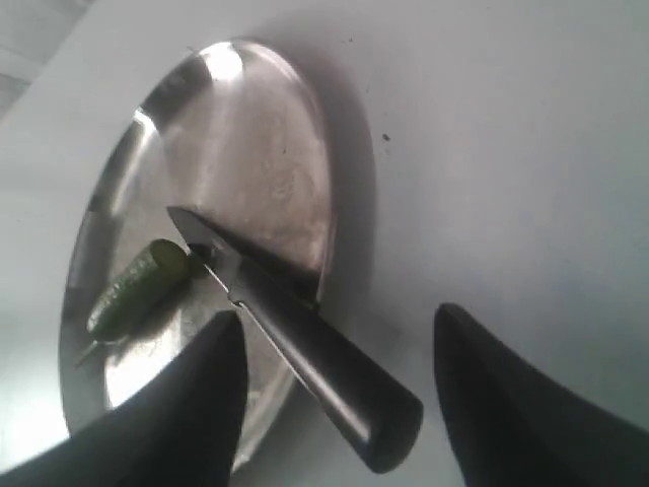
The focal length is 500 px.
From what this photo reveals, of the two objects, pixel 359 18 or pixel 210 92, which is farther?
pixel 210 92

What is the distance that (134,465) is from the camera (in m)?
0.066

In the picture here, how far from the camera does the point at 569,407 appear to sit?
77mm

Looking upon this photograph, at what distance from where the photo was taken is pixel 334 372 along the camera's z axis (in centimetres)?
14.2

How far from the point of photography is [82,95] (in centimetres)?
56.7

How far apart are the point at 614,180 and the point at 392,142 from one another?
94 millimetres

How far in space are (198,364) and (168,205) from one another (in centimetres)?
26.5

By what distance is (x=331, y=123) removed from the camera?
0.263 m

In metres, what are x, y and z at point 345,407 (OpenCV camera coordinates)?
(0.006, 0.049, 0.133)

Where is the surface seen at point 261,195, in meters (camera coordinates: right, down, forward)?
(-0.035, -0.014, 0.277)

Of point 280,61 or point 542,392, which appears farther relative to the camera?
point 280,61

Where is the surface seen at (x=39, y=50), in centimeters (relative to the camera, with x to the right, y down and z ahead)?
(-40.4, -24.2, 71.7)

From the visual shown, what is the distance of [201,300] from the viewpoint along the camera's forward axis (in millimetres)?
283

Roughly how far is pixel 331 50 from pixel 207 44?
5.93 inches

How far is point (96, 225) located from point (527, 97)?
33.0 cm

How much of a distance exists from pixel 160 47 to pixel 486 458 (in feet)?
1.483

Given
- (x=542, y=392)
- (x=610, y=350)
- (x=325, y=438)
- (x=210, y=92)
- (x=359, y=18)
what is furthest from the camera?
(x=210, y=92)

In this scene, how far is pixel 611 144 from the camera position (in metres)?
0.166

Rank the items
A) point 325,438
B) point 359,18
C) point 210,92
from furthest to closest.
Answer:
point 210,92 > point 359,18 > point 325,438

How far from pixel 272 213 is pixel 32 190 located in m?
0.443

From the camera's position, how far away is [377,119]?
0.792 feet

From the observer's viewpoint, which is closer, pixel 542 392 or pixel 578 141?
pixel 542 392

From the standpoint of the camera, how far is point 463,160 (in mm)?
201
